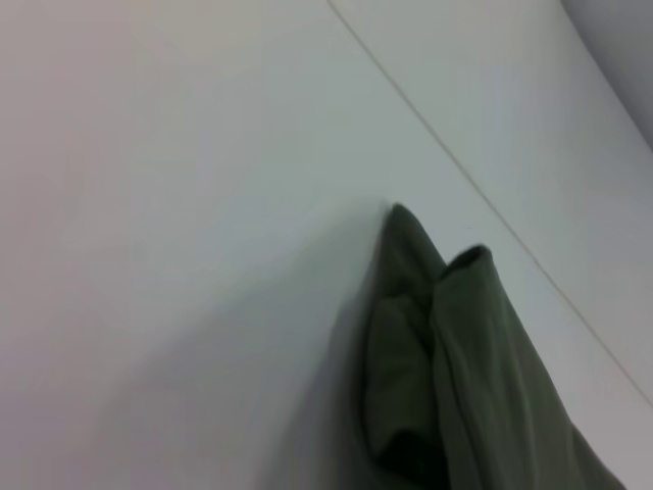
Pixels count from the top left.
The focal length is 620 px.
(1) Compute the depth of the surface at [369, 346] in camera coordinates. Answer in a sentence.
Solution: Relative to the camera, the surface at [369, 346] sits at a depth of 26.7 cm.
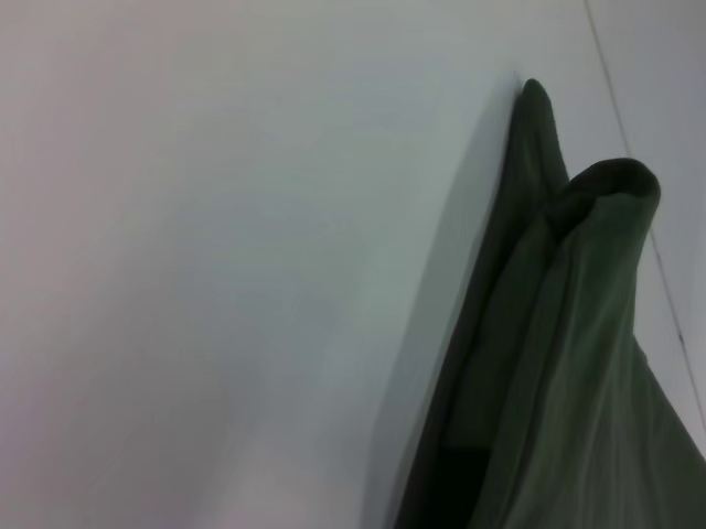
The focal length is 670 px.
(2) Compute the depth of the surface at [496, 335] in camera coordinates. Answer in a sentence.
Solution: Relative to the camera, the surface at [496, 335] sits at a depth of 27.2 cm.
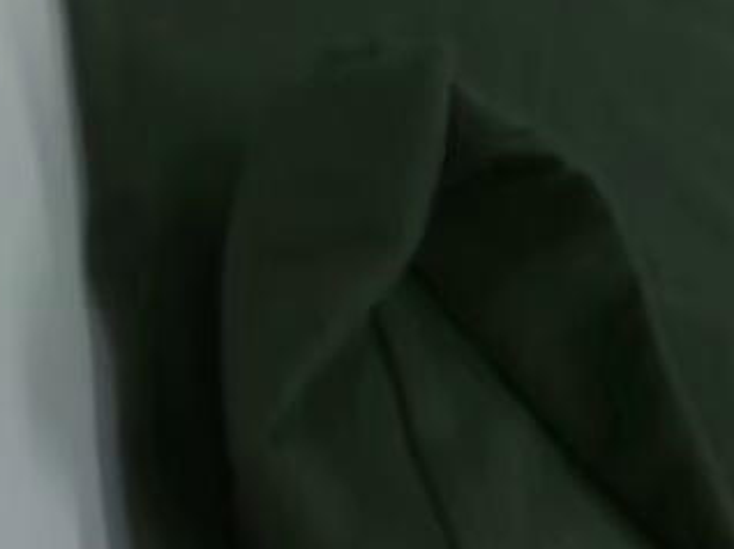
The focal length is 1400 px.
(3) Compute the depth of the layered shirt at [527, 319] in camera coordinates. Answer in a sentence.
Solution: Relative to the camera, the layered shirt at [527, 319] sits at a depth of 30.2 cm.
